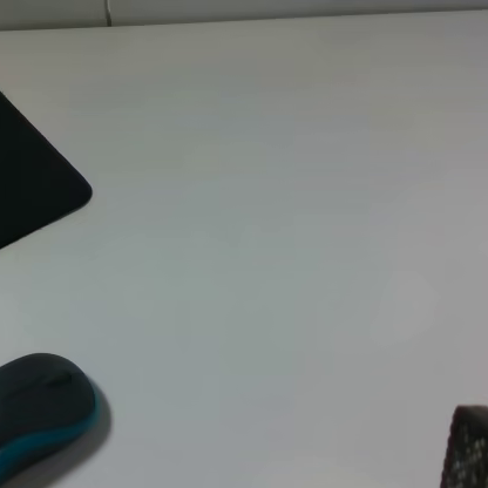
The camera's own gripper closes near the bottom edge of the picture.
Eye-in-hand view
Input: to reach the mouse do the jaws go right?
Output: Nope
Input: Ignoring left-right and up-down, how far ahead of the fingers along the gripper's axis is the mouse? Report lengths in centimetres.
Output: About 22.8 centimetres, forward only.
